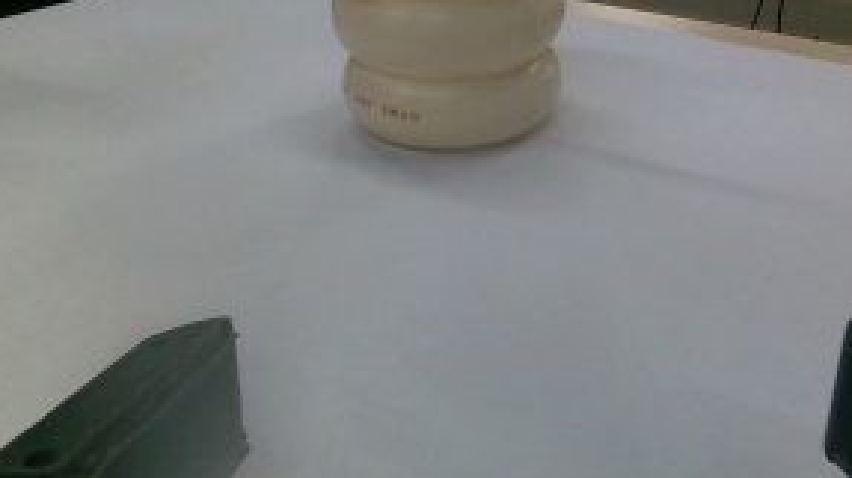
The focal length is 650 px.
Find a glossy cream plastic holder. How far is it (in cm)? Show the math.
Position in the image: (446, 10)
Edges: (345, 46), (550, 46)
Size in pixels = 550 − 345 = 205 px
Actual size ≈ 8.6 cm
Distance from the camera = focal length × actual size / size in pixels = 650 × 8.6 / 205 = 27.3 cm
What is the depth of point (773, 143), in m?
0.284
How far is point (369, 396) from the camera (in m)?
0.179
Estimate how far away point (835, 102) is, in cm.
31.6
